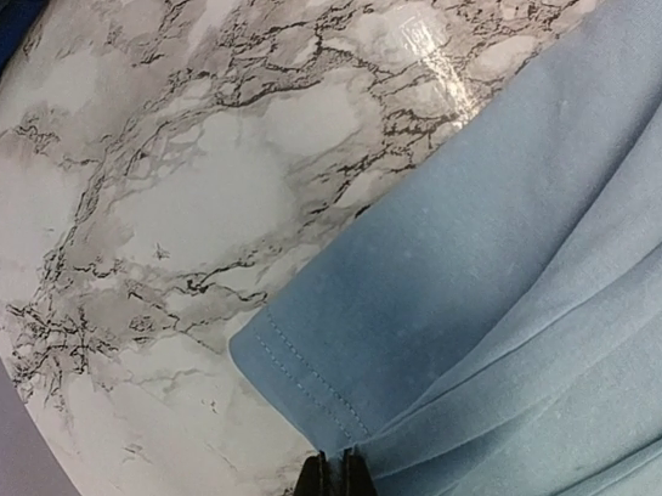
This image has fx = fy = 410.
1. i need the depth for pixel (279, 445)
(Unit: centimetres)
15.1 centimetres
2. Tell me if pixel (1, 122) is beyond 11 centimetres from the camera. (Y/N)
Y
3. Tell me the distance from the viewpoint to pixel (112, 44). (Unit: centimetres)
14.9 centimetres
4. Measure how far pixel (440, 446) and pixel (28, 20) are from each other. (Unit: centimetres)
27.4 centimetres
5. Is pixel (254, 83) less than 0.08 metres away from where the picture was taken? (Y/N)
N
